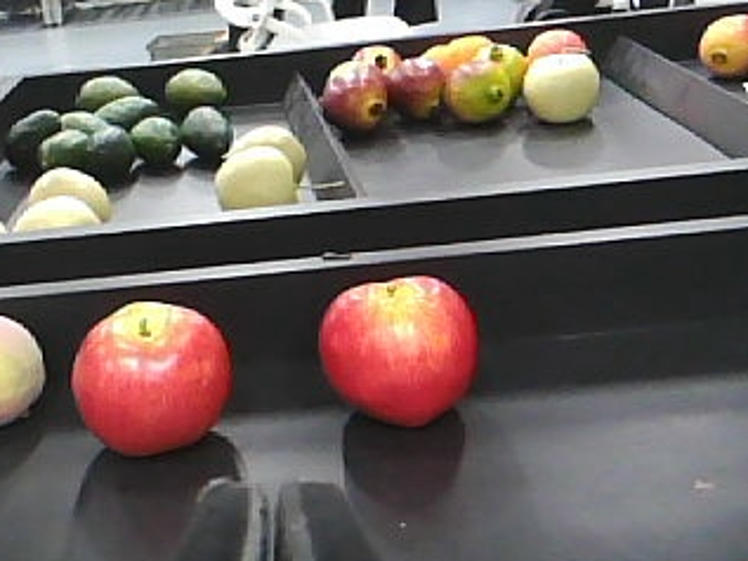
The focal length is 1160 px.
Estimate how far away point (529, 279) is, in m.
0.80
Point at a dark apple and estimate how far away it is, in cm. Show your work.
Location: (402, 335)
Edge pixels: (319, 351), (477, 351)
Apparent span = 477 − 319 = 158 px
Physical span ≈ 9.6 cm
Depth = focal length × physical span / apparent span = 1160 × 9.6 / 158 = 70.5 cm
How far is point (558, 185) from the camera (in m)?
0.90
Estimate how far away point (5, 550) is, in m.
0.64
